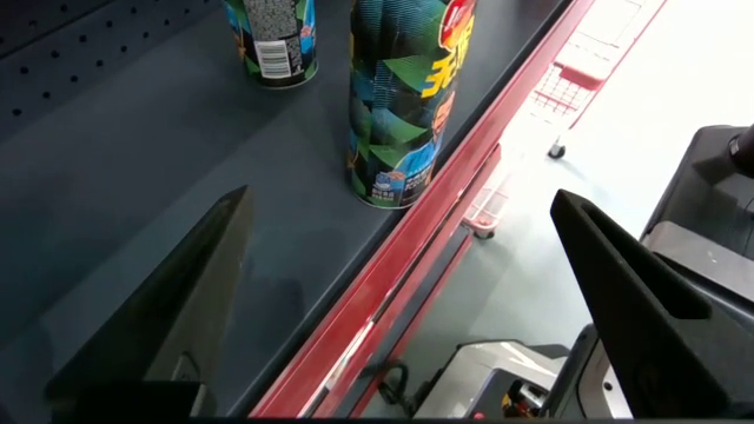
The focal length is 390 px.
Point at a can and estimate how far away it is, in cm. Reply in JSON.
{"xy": [409, 33], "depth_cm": 17.1}
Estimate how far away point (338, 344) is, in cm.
26.3
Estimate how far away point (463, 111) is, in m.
0.348
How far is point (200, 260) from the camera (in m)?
0.092
